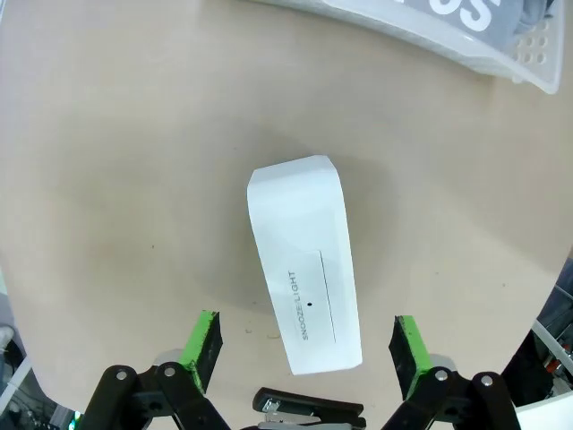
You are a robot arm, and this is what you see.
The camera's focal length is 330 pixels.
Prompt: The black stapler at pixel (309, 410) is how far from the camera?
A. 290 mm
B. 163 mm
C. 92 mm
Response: A

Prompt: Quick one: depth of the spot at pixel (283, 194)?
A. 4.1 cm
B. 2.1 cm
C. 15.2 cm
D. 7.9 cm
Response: C

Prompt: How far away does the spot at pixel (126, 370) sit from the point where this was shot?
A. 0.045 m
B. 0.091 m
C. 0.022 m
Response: B

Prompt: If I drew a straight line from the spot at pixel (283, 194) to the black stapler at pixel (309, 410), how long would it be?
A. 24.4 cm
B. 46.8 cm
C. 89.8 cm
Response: A

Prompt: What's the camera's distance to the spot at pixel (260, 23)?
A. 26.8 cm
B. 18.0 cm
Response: B

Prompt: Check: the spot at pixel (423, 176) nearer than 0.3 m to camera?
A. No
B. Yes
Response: B

